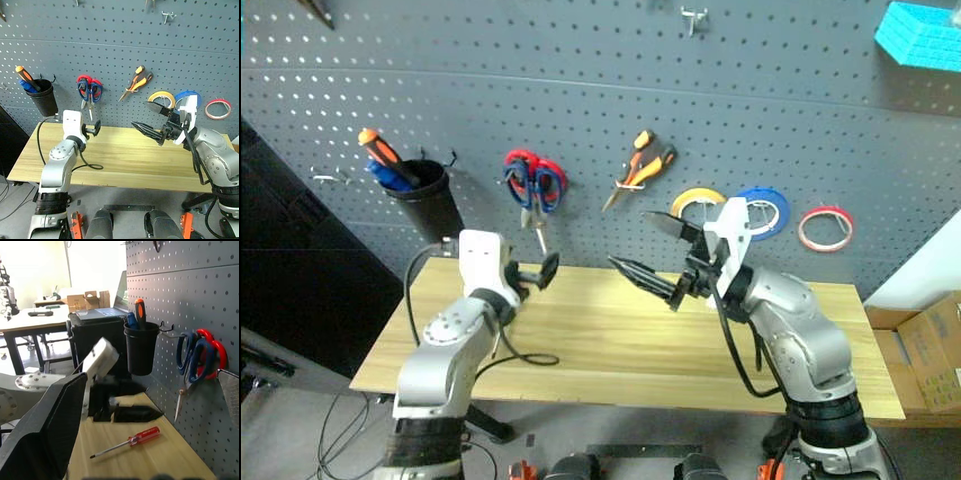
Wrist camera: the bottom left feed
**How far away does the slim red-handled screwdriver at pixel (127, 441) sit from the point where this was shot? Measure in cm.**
It's roughly 46.4 cm from the lens.

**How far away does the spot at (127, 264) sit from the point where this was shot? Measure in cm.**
It's roughly 63.2 cm from the lens.

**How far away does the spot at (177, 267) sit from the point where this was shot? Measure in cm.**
It's roughly 37.5 cm from the lens.

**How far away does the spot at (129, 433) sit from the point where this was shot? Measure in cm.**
It's roughly 50.2 cm from the lens.

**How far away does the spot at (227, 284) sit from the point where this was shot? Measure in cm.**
It's roughly 26.8 cm from the lens.

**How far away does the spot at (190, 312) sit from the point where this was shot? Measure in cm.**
It's roughly 36.0 cm from the lens.

